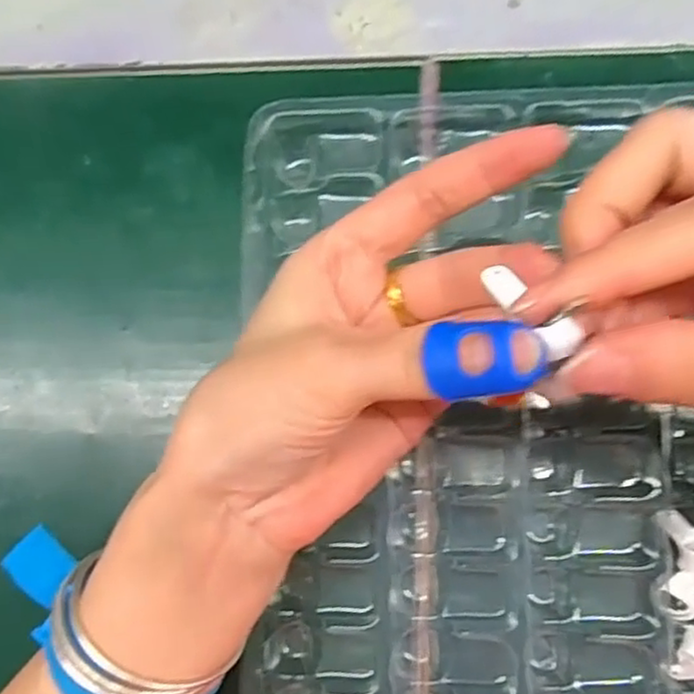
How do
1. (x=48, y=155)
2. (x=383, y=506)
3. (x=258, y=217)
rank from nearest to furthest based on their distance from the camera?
1. (x=383, y=506)
2. (x=258, y=217)
3. (x=48, y=155)

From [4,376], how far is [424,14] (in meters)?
0.232

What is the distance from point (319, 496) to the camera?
0.201 metres

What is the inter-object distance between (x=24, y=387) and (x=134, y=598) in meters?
0.135

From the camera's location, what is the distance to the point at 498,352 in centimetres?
15.9

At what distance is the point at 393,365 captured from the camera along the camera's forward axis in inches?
6.61

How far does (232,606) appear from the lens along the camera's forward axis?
0.680 feet

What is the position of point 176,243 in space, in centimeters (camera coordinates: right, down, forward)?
(-7.3, -4.3, 29.9)

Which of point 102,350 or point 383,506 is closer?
point 383,506

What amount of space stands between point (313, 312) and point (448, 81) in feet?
0.500

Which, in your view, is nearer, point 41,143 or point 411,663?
point 411,663

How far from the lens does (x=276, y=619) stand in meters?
0.252

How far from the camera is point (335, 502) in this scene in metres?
0.205

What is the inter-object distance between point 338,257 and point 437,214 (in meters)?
0.031

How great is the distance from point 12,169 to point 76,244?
1.78 inches

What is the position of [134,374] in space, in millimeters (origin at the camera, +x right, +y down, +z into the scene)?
(-90, 13, 291)

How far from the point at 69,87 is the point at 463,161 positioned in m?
0.195

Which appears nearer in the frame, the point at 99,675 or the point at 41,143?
the point at 99,675

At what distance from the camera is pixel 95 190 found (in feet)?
1.004

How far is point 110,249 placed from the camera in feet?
0.990

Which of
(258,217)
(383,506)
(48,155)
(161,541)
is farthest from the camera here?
(48,155)

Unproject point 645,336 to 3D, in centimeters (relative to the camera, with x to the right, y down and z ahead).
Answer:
(6.3, -0.1, 14.8)

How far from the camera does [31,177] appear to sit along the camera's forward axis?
1.012 ft
